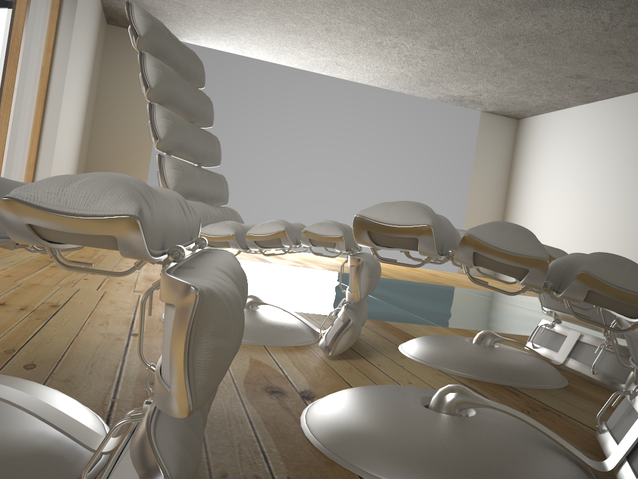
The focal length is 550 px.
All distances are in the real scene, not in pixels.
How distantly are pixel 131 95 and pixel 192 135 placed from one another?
5535mm

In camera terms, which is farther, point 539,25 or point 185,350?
point 539,25

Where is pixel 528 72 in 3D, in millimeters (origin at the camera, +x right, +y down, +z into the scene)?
(2360, -1697, 6217)

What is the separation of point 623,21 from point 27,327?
4.98 m

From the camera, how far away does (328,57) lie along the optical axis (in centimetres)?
677

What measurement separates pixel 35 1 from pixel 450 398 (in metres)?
4.22

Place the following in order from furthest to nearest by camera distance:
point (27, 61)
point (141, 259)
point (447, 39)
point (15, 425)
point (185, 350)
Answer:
point (447, 39) → point (27, 61) → point (15, 425) → point (141, 259) → point (185, 350)

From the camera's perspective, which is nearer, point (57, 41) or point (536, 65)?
point (57, 41)

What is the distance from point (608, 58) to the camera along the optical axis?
17.9 feet

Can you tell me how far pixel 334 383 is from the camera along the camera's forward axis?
1341mm

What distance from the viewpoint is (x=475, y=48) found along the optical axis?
5735 millimetres

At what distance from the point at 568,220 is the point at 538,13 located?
3264 millimetres

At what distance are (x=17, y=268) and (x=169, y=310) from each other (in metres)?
2.20

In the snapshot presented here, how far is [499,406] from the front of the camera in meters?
1.03

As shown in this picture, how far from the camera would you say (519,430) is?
101 cm

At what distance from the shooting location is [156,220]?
589mm

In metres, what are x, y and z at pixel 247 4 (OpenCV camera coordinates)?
(-0.71, -2.16, 5.46)

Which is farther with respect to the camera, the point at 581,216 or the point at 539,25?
the point at 581,216

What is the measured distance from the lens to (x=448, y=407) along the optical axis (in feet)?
3.37

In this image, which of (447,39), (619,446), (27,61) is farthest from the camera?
(447,39)

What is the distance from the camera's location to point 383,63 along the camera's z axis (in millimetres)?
6707

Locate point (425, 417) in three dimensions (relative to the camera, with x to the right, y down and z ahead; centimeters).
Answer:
(19, 35, 99)

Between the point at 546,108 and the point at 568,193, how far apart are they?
1.26 m
